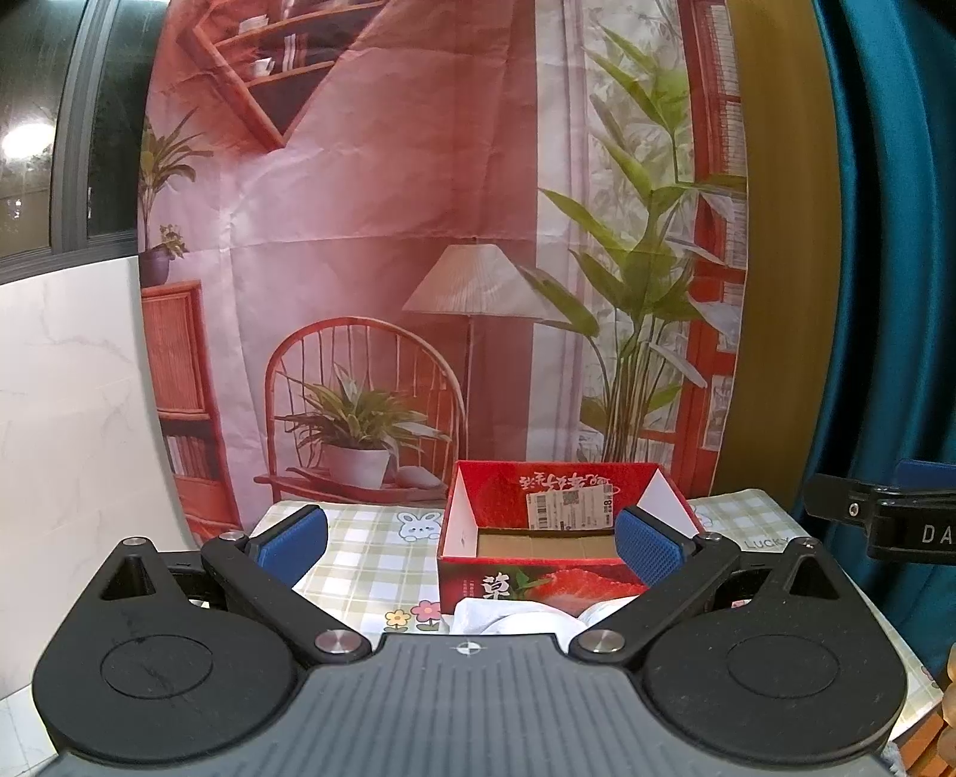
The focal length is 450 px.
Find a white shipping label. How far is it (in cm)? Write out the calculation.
Location: (571, 505)
Opposite edges: (527, 512), (612, 505)
Size in pixels = sqrt((612 - 527)^2 + (512 - 505)^2) = 85 px
Real size ≈ 12.9 cm
Distance from the camera = focal length * real size / size in pixels = 450 * 12.9 / 85 = 68.3 cm
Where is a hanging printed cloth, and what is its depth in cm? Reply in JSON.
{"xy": [389, 239], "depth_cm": 71.7}
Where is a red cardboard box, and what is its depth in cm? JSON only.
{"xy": [538, 589], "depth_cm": 43.6}
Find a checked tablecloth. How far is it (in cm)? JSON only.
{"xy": [359, 538], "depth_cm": 66.2}
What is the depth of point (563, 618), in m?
0.348
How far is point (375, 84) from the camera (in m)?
0.622
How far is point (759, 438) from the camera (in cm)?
78.3
